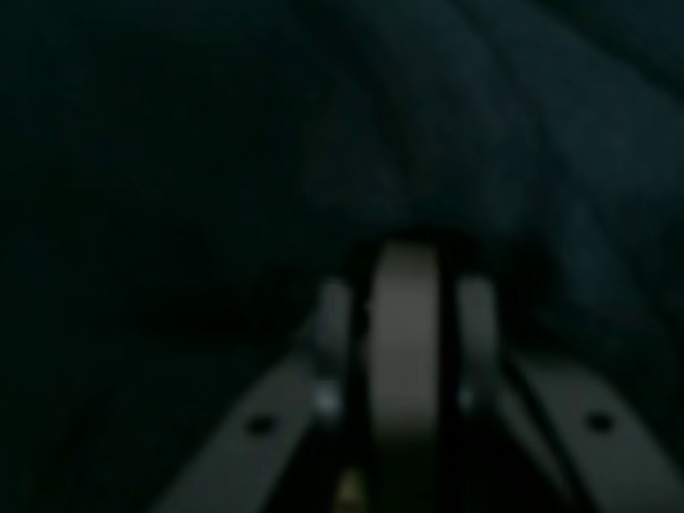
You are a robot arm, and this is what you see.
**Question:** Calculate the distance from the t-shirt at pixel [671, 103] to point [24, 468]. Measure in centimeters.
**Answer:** 11.4

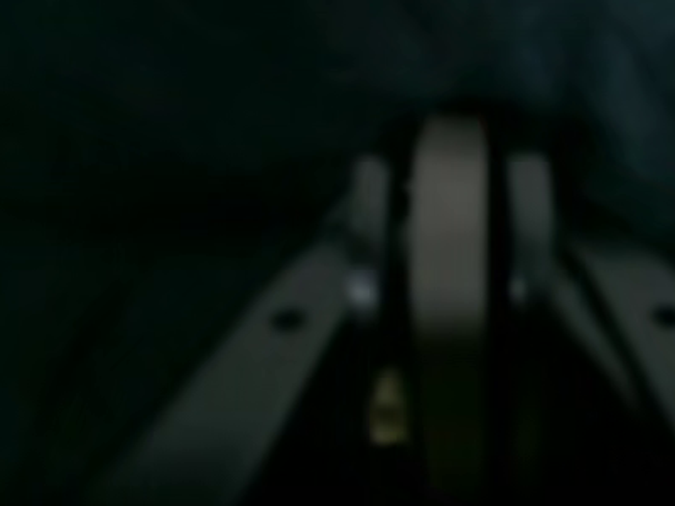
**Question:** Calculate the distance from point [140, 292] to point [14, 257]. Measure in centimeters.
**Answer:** 1.9

